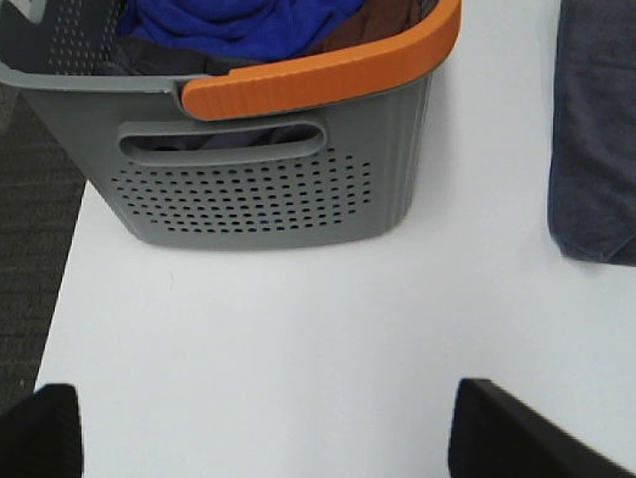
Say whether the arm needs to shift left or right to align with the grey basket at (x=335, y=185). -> right
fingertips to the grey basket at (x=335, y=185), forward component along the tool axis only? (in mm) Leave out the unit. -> 276
